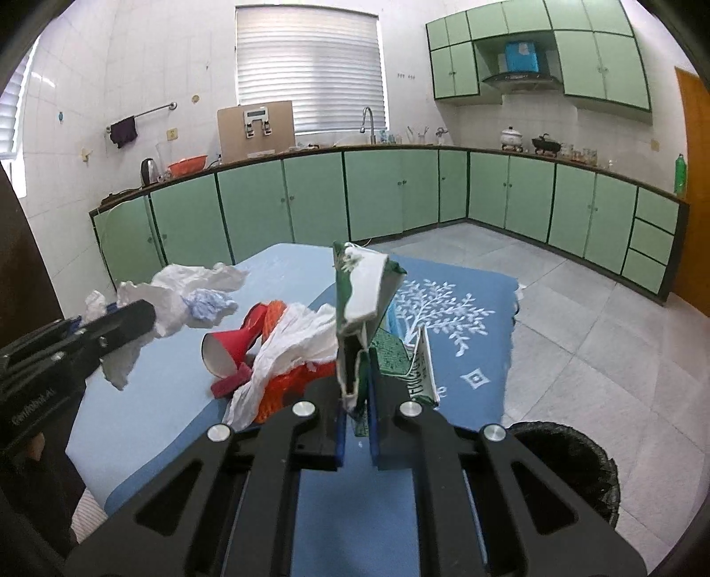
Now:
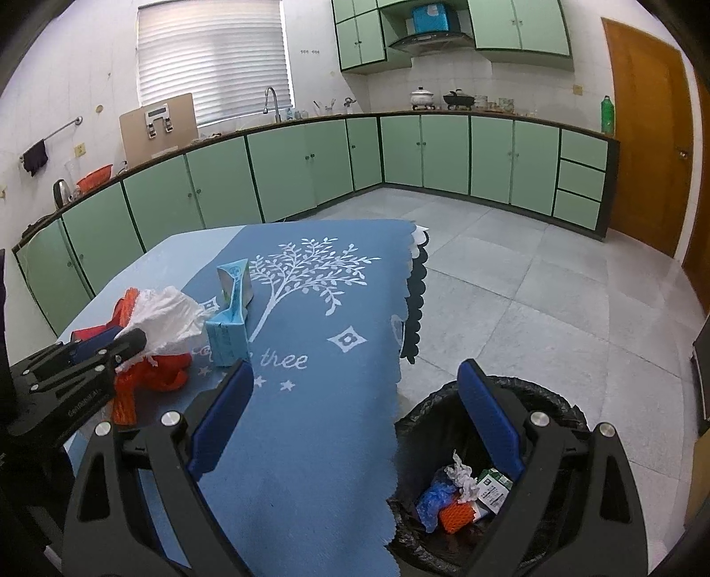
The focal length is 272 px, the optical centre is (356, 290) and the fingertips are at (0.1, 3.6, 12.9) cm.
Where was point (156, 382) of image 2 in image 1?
[304, 385]
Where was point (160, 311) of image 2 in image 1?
[323, 327]
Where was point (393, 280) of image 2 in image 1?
[505, 333]
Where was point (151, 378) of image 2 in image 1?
[303, 381]
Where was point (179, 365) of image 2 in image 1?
[330, 372]
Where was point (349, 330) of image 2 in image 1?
[476, 371]
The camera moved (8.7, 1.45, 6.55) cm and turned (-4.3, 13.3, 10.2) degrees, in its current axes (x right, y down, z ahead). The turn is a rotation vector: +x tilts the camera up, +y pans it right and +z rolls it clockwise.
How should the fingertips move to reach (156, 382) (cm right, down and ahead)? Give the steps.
In image 1: (304, 385)
Lens distortion: too large to triangulate
Depth by eye ≈ 17.6 cm
Right of the camera ≈ -17.1 cm
Down from the camera ≈ 7.9 cm
From the fingertips = (right, down, depth) − fingertips = (-17.1, 7.9, 17.6) − (0.1, 3.6, 12.9) = (-17.2, 4.3, 4.7) cm
Would the fingertips close on that exact spot? no
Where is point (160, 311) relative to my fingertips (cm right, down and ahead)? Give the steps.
In image 1: (323, 327)
Lens distortion: too large to triangulate
Depth by eye ≈ 17.9 cm
Right of the camera ≈ -16.0 cm
Down from the camera ≈ 1.7 cm
From the fingertips = (right, down, depth) − fingertips = (-16.0, 1.7, 17.9) − (0.1, 3.6, 12.9) = (-16.1, -1.9, 5.0) cm
Would the fingertips close on that exact spot? no
